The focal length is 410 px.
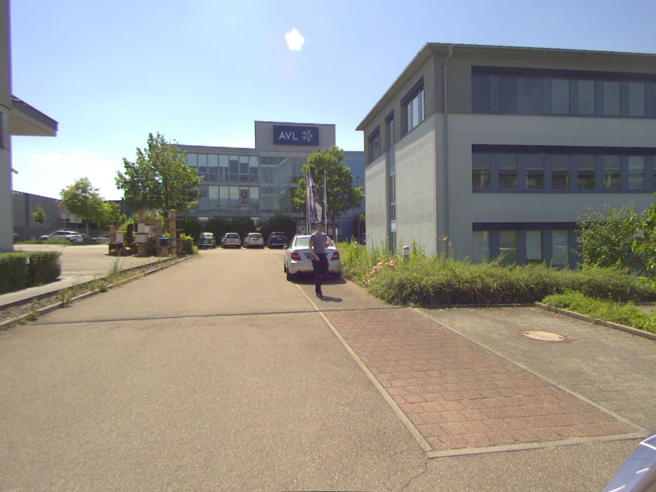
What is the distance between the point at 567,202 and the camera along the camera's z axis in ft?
57.8

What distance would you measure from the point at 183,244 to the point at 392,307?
75.7 ft

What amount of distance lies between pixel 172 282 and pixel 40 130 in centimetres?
699

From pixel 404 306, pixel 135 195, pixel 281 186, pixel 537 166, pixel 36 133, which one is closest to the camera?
pixel 404 306

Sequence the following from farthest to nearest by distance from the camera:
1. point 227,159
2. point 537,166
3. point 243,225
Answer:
point 227,159
point 243,225
point 537,166

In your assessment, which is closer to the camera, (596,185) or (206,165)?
(596,185)

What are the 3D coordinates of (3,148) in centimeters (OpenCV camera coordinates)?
(-902, -261, 1125)

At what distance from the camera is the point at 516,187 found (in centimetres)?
1747

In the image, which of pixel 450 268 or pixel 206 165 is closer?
pixel 450 268

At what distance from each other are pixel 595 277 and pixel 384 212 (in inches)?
636

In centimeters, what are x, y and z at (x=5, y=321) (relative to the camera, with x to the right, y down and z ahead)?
(-544, 122, 685)

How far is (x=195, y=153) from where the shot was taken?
4748cm

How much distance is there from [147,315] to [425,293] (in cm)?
549

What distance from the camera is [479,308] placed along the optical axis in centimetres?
819

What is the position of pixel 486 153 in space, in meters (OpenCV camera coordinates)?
(6.76, -3.80, 17.39)

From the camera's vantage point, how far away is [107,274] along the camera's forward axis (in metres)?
12.6

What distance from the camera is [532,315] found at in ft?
25.3

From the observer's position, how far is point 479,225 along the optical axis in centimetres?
1712

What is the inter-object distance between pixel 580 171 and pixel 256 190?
37.6 metres

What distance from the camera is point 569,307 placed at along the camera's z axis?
796 centimetres

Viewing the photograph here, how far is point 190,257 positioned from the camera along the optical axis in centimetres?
2530

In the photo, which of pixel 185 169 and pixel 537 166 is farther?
pixel 185 169

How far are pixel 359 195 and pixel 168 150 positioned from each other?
19400 mm
